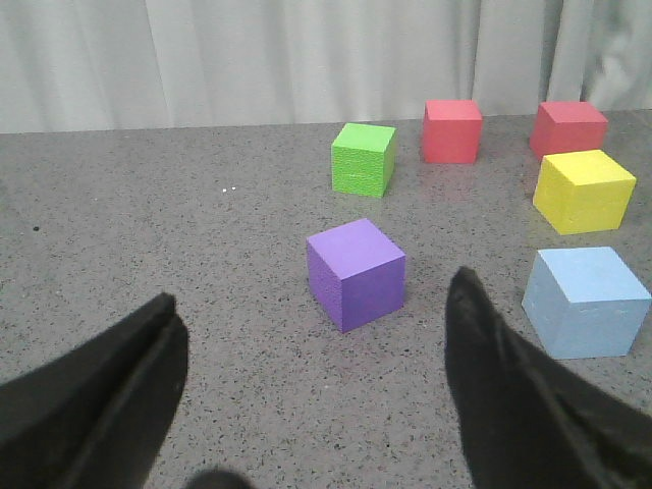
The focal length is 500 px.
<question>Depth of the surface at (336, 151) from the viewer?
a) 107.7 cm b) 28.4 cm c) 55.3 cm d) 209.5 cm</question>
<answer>c</answer>
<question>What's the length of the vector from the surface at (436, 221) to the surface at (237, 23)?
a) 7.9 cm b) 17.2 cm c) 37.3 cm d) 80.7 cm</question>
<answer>c</answer>
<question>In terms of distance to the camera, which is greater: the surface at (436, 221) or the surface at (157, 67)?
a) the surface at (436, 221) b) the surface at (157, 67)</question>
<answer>b</answer>
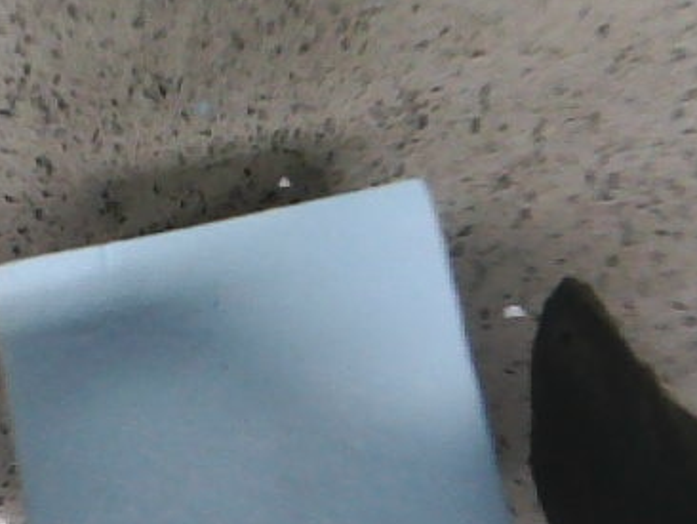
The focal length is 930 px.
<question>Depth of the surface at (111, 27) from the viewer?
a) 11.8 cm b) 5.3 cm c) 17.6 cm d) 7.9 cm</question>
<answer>c</answer>
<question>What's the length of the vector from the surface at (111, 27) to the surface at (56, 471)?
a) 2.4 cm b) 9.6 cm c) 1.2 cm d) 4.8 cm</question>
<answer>b</answer>
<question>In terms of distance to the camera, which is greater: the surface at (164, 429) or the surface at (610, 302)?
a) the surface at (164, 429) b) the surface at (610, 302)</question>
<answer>b</answer>
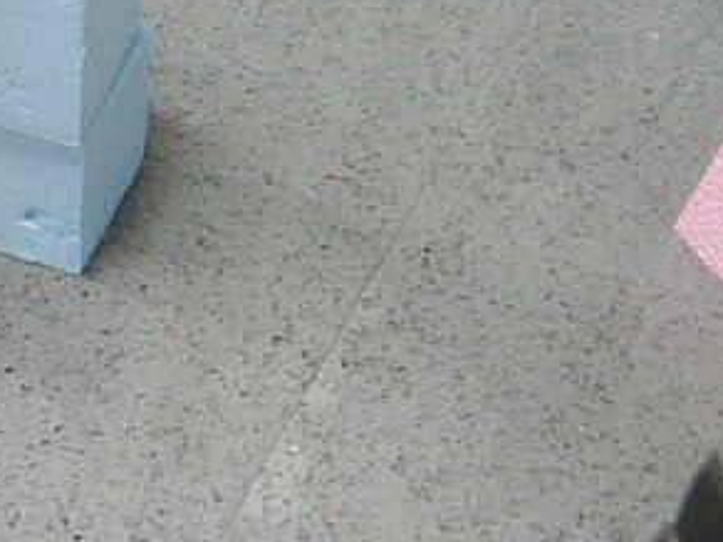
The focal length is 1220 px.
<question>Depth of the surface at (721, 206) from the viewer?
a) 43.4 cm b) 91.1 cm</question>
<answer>a</answer>
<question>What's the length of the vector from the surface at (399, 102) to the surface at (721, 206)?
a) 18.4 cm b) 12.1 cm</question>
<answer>b</answer>
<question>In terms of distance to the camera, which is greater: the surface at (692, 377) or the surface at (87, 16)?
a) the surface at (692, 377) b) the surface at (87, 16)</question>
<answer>a</answer>
